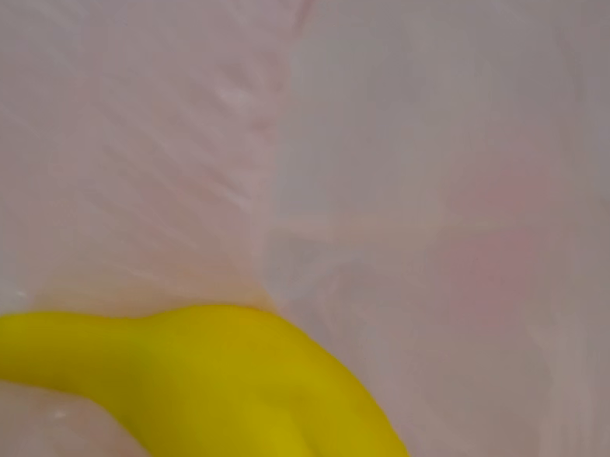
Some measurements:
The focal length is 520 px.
> What depth does the camera see pixel (x=80, y=377) at?
(1) 16.9cm (2) 8.4cm (3) 4.2cm (4) 2.1cm
2
> Pixel (x=346, y=420) — depth?
(1) 4.0cm (2) 7.1cm
2
> Range to pixel (x=189, y=398)?
(1) 11.2cm (2) 7.2cm
2
> Which object lies further away from the lens, pixel (x=13, y=358) or pixel (x=329, y=456)?
(1) pixel (x=13, y=358) (2) pixel (x=329, y=456)
1
> Please report the distance between the lens and pixel (x=231, y=369).
(1) 10.4cm (2) 7.3cm (3) 14.8cm
2
